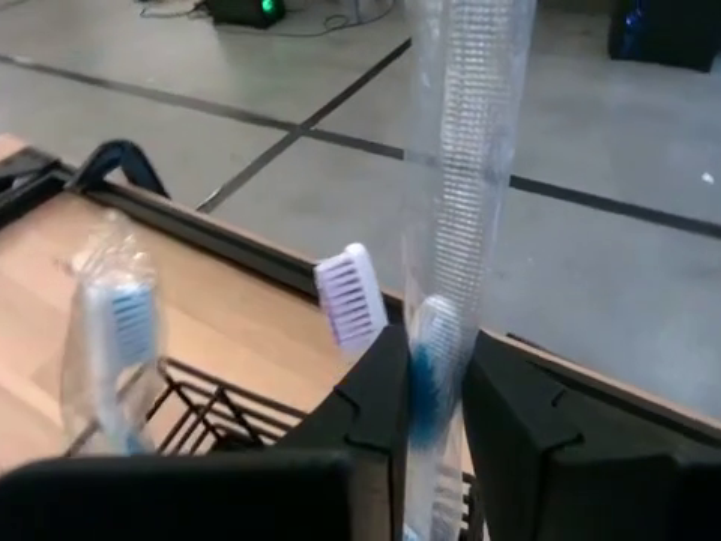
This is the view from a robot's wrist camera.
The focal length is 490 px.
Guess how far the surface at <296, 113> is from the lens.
91.3 in

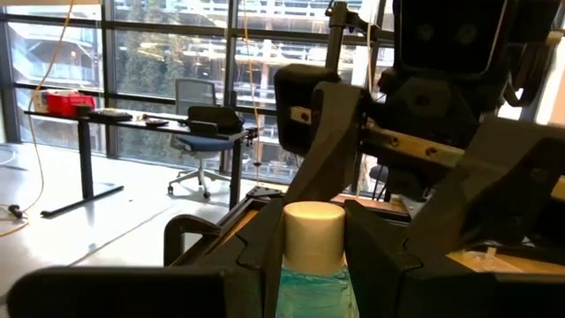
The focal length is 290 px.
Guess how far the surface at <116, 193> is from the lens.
105.0 in

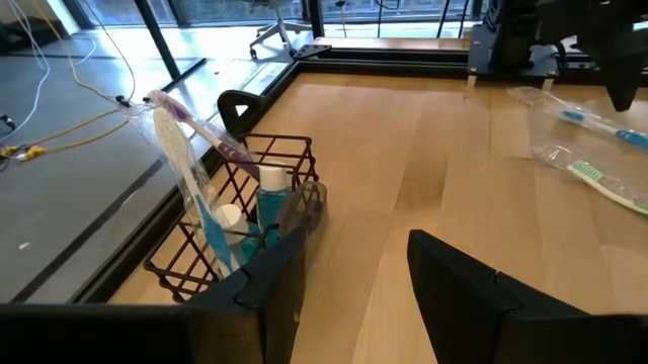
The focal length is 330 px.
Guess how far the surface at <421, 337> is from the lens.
10.1 in

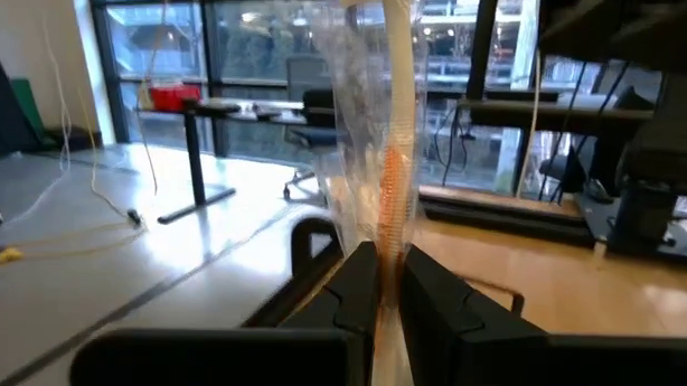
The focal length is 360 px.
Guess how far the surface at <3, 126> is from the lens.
143.0 in

